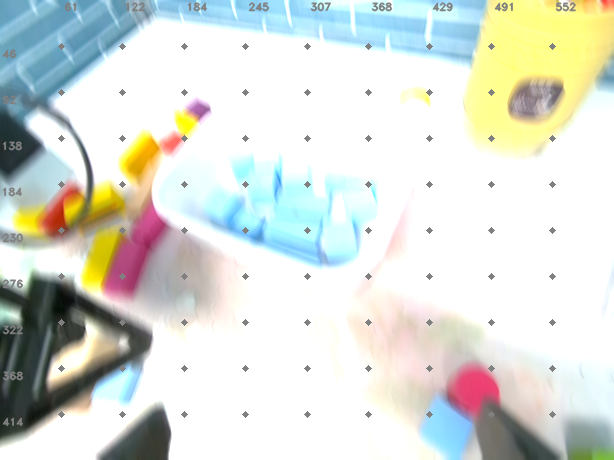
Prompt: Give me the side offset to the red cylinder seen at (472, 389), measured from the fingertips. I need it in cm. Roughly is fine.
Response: 11 centimetres to the right

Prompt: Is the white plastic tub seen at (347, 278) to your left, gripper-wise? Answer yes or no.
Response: no

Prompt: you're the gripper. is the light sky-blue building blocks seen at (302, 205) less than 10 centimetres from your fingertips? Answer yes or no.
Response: no

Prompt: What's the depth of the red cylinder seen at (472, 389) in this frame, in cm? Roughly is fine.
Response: approx. 23 centimetres

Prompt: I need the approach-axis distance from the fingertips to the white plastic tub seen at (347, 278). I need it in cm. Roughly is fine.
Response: approx. 15 centimetres

